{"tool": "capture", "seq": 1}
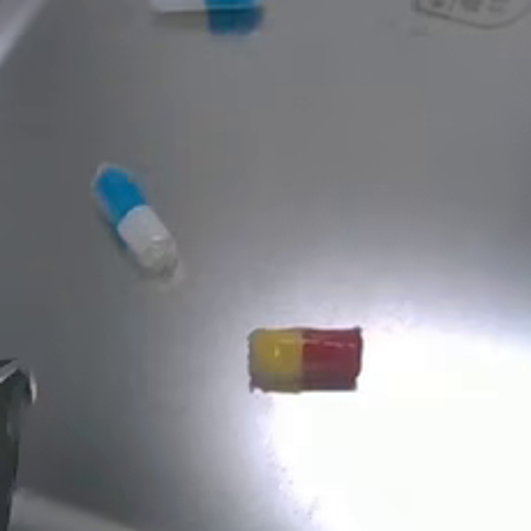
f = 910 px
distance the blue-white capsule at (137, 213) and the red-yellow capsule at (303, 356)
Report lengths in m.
Approximately 0.038 m.
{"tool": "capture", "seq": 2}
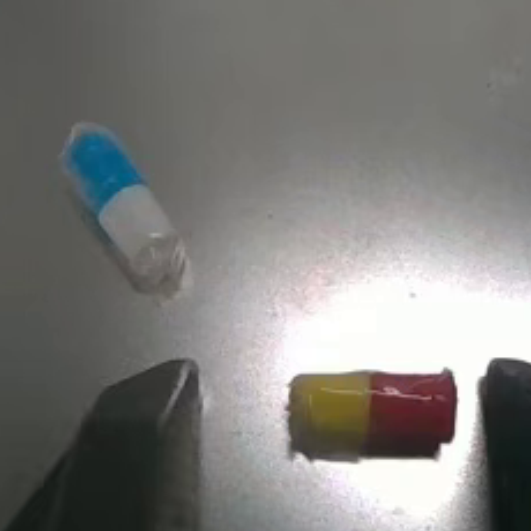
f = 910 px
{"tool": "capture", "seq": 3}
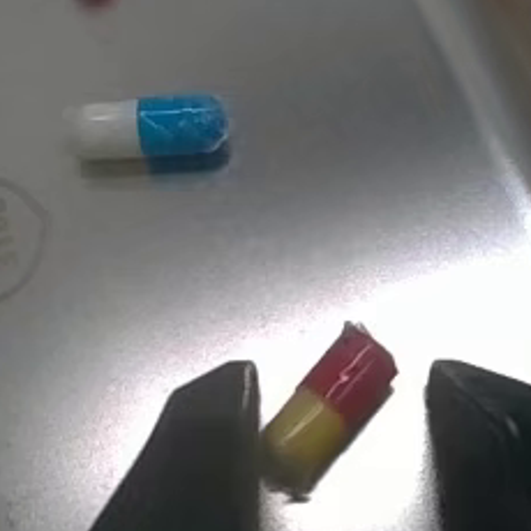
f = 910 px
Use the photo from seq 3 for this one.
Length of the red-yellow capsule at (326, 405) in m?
Probably 0.020 m.
